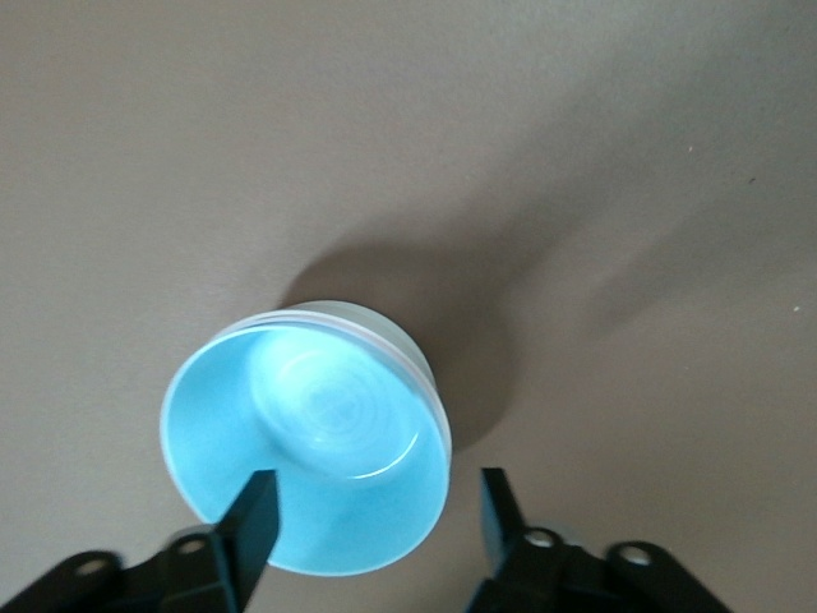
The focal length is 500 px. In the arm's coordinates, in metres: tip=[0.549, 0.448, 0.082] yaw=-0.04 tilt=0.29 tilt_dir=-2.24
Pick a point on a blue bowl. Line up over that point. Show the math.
Blue bowl: at (315, 392)
Where the gripper would land: (408, 400)
Gap right in the image ~ -0.042 m
Gap up in the image ~ 0.001 m
Image right, in the arm's axes = (cos(yaw), sin(yaw)) = (cos(-0.04), sin(-0.04)) = (0.999, -0.040)
Image up, in the arm's axes = (-sin(yaw), cos(yaw)) = (0.040, 0.999)
Move = gap right * image right + gap up * image up = -0.042 * (0.999, -0.040) + 0.001 * (0.040, 0.999) = (-0.042, 0.003) m
New position = tip + move = (0.549, 0.448) + (-0.042, 0.003) = (0.507, 0.451) m
Distance to move = sqrt((-0.042)**2 + 0.003**2) = 0.042 m
Lined up before moving (within 0.02 m)? 0.042 >= 0.02, so no
